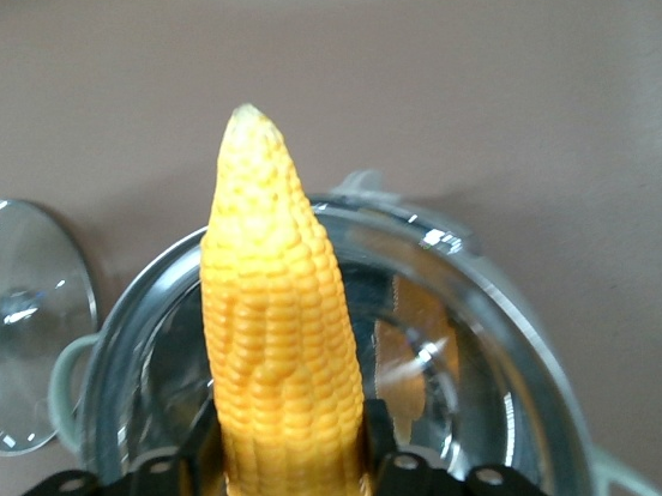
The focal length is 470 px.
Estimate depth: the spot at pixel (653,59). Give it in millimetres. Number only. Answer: 272
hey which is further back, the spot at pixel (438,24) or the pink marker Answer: Not in frame.
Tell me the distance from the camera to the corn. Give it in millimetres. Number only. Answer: 125
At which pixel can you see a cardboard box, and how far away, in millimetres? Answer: No cardboard box visible.
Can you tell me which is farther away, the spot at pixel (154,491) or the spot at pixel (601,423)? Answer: spot at pixel (601,423)
